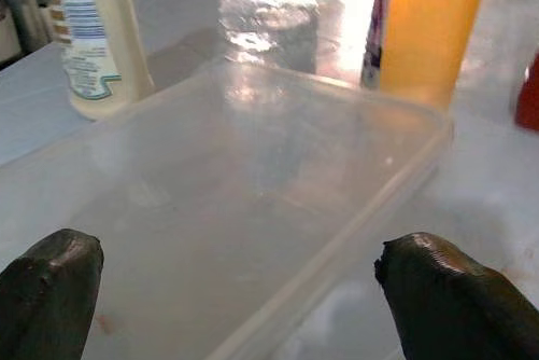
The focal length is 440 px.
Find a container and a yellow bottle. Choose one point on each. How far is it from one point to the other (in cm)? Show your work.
Container: pixel (235, 191), depth ≈ 20.9 cm
Yellow bottle: pixel (426, 11), depth ≈ 21.6 cm
Difference in the image plane ≈ 13.2 cm
Depth difference = 21.6 - 20.9 = 0.7 cm
Total distance = sqrt(difference in the image plane^2 + depth difference^2) = sqrt(13.2^2 + 0.7^2) = 13.2 cm
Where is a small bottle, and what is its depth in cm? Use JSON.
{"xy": [89, 3], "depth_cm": 23.8}
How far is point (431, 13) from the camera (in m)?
0.214
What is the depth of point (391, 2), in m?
0.231
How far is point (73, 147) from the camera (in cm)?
25.0
